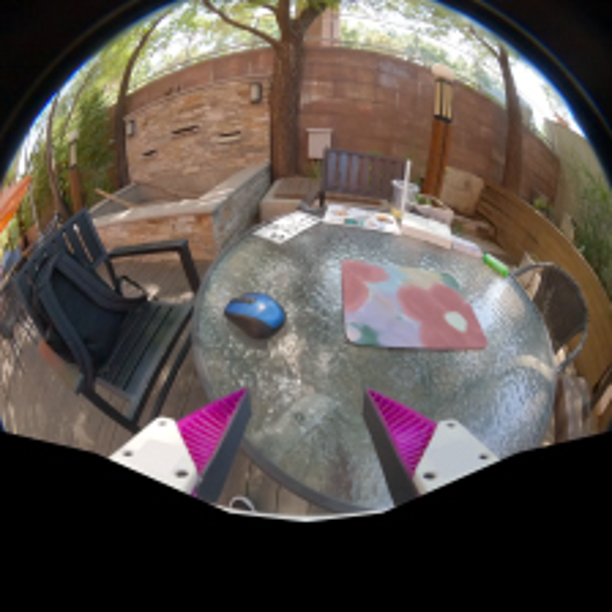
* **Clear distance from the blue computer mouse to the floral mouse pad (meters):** 0.09
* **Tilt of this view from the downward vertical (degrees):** 46
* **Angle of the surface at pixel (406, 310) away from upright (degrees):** 90
